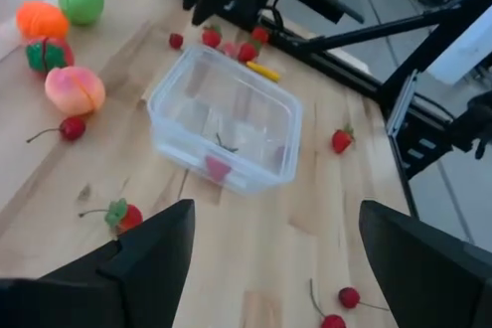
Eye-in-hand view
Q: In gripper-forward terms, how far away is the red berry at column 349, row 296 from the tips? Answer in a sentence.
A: The approach depth from the fingertips to the red berry at column 349, row 296 is about 7.1in.
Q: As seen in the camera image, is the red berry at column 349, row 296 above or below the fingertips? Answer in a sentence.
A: The red berry at column 349, row 296 appears below the fingertips in the camera image.
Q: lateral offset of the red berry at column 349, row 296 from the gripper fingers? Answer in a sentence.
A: The lateral shift required before the jaws line up with the red berry at column 349, row 296 is 3.9in to the right.
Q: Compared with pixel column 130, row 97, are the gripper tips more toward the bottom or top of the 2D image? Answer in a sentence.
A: The gripper tips are nearer the bottom of the 2D image than pixel column 130, row 97.
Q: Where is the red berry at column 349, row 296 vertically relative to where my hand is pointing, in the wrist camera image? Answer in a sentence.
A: To bring the jaws onto the red berry at column 349, row 296 vertically in the wrist view, the gripper should travel 8.1in down.
